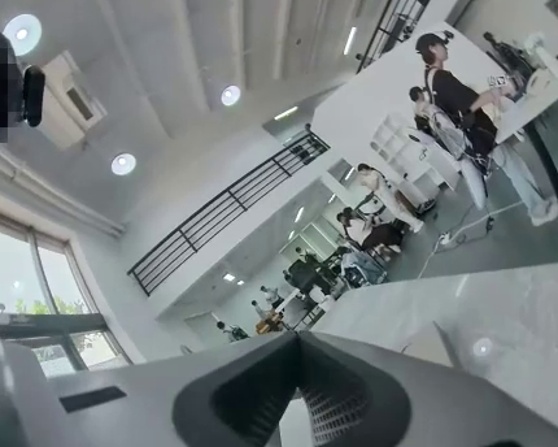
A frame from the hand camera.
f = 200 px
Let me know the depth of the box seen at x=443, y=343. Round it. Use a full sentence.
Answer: The camera sees the box seen at x=443, y=343 at a depth of 10 inches.
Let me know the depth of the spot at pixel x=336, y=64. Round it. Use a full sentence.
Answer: The camera sees the spot at pixel x=336, y=64 at a depth of 264 inches.
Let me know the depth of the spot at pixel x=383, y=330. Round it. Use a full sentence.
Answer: The camera sees the spot at pixel x=383, y=330 at a depth of 20 inches.
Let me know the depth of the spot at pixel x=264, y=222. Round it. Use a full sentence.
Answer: The camera sees the spot at pixel x=264, y=222 at a depth of 176 inches.
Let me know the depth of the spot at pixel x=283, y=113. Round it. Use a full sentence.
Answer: The camera sees the spot at pixel x=283, y=113 at a depth of 238 inches.
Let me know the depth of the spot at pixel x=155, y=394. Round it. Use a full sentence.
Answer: The camera sees the spot at pixel x=155, y=394 at a depth of 5 inches.
